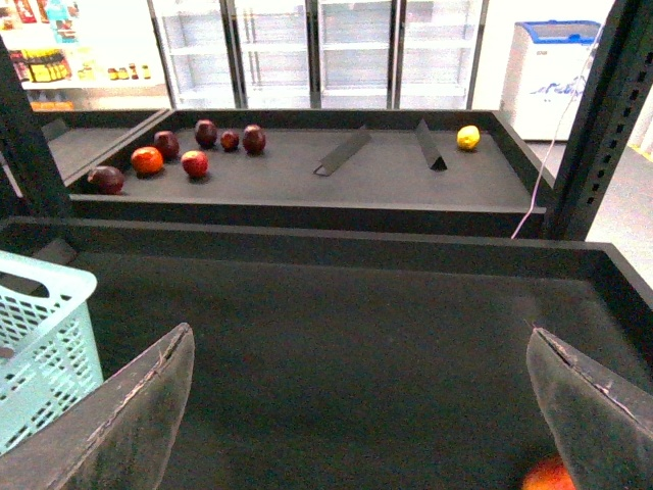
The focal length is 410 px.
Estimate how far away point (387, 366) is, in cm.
59.2
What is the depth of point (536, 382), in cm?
9.5
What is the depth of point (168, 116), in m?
1.434
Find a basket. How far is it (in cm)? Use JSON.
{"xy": [53, 370], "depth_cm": 44.3}
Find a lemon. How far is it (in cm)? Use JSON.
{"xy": [467, 138], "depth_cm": 124.8}
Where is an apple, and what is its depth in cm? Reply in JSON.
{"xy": [194, 160], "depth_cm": 113.0}
